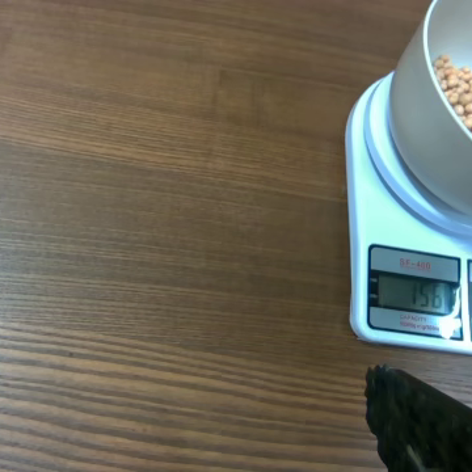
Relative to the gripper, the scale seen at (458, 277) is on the right.
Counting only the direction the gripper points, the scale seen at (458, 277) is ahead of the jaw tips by 172 mm.
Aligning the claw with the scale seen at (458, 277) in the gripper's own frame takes 186 mm to the right and 76 mm down.
